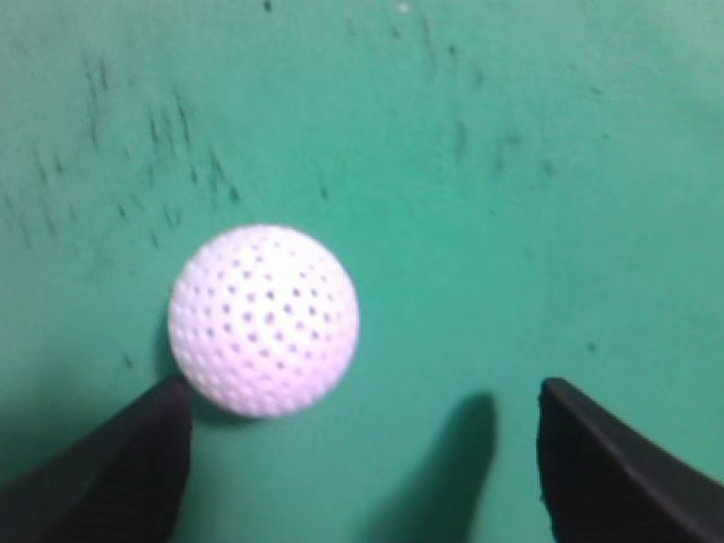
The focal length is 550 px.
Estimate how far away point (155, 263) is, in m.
0.140
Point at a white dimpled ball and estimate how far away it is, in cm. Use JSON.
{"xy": [265, 311], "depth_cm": 11.3}
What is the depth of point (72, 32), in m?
0.130
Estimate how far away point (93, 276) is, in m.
0.141
